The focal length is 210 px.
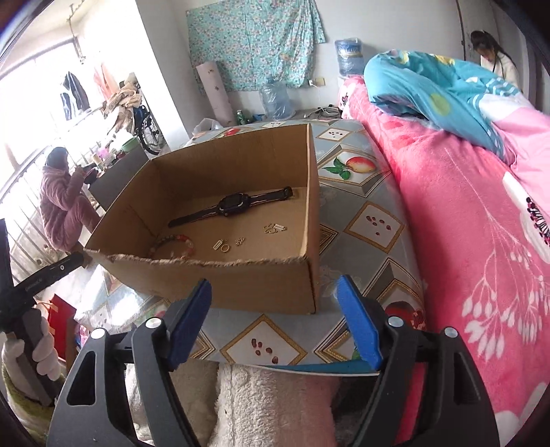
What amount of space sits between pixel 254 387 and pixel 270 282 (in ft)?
0.477

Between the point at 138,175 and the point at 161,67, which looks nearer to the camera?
the point at 138,175

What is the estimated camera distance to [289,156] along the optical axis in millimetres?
313

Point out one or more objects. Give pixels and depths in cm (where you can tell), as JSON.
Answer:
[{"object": "small gold-coloured trinkets", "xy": [226, 246], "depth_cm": 30.3}, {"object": "black wristwatch", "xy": [237, 204], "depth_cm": 34.0}, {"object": "pink floral fleece blanket", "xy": [474, 241]}, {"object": "open brown cardboard box", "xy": [220, 285], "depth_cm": 17.6}]

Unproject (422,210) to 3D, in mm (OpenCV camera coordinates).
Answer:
(217, -24, 249)

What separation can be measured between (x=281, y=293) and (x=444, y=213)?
240 mm

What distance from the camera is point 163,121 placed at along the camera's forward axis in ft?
5.401

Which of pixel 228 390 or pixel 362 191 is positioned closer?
pixel 228 390

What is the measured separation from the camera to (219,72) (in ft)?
5.444

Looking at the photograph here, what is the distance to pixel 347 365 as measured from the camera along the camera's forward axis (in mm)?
162

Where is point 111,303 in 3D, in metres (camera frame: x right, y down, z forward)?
(-0.283, 0.135, 0.275)

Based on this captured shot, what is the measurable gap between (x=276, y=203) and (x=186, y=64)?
2.200m

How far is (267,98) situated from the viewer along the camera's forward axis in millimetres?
1797

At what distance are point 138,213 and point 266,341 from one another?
0.955ft

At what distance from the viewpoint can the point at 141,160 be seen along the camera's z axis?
4.517 ft

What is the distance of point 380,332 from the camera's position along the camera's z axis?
64 mm

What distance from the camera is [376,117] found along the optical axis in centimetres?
45.3
